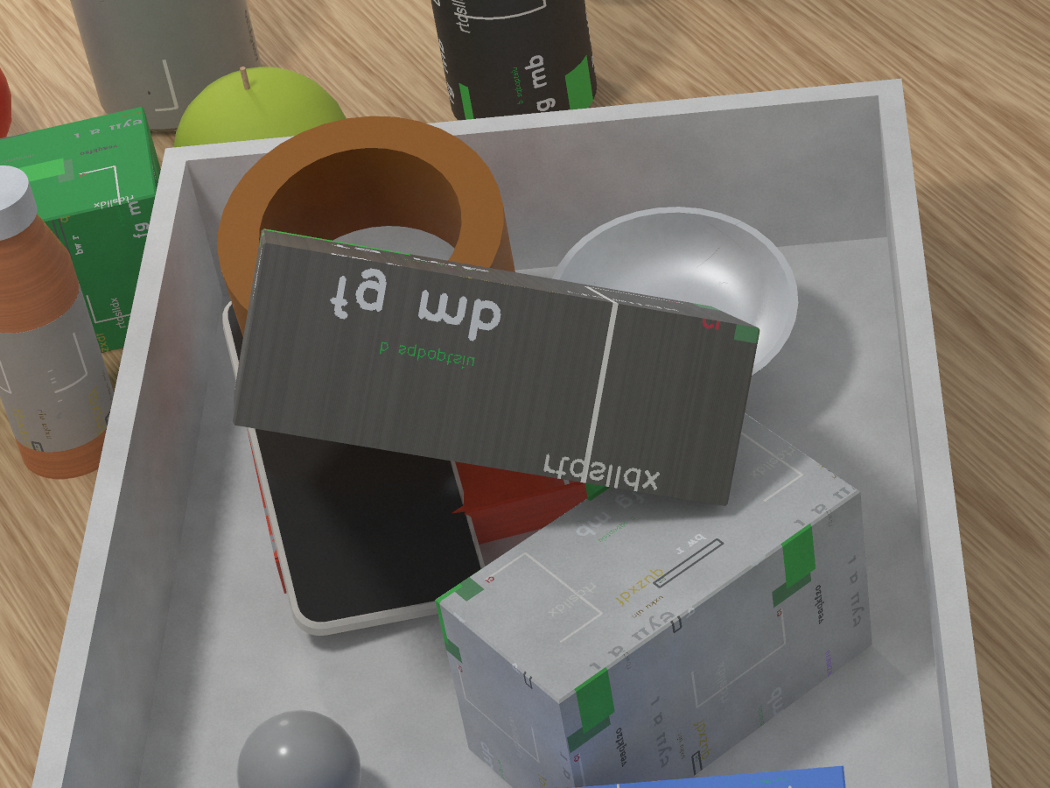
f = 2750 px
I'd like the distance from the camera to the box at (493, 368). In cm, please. 89.9
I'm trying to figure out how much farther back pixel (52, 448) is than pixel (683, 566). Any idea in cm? 18.4
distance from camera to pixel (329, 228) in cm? 107.2
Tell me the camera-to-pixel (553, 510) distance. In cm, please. 102.8
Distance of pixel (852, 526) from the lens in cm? 92.3
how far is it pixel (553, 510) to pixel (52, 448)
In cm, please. 20.6
